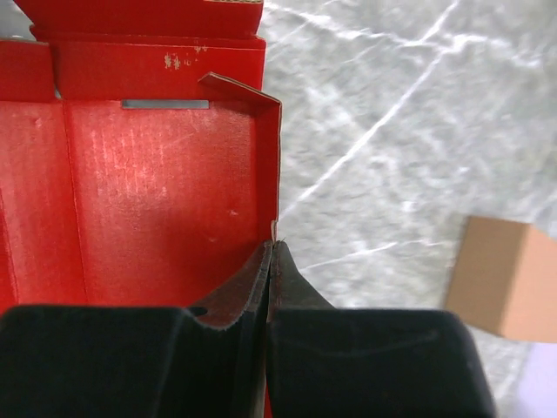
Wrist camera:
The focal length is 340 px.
Tell me the distance from the viewpoint to pixel (x=393, y=34).
A: 31 mm B: 60 mm C: 229 mm D: 117 mm
C

Pixel (x=215, y=197) is how far from the camera?
A: 292 mm B: 40 mm C: 78 mm D: 151 mm
D

Guess how far pixel (x=380, y=147) is from the lens.
A: 237 mm B: 442 mm
A

Distance from pixel (x=380, y=147) to pixel (x=473, y=225)?
A: 89 mm B: 59 mm C: 134 mm
C

I want the one farther from the camera, pixel (x=473, y=225) or pixel (x=539, y=160).
A: pixel (x=473, y=225) B: pixel (x=539, y=160)
B

How far would I have to move to get from pixel (x=539, y=160) to pixel (x=153, y=101) in a straight line?
A: 415 mm B: 816 mm
A

How far is pixel (x=153, y=101) from where the picture was taken?
A: 196 mm B: 134 mm
B

